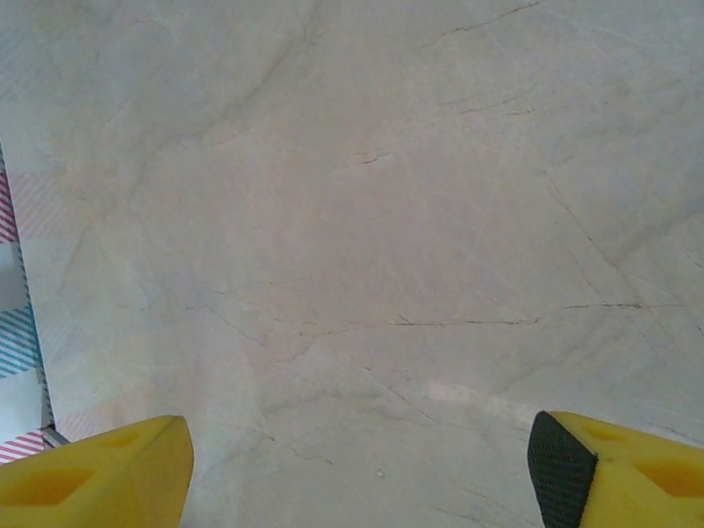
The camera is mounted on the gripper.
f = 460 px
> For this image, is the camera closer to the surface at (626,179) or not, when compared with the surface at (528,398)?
Yes.
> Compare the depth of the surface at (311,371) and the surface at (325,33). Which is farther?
The surface at (311,371).
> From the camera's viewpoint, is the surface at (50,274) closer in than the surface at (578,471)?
No.
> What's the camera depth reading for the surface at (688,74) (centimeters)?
Roughly 13.9 centimetres.
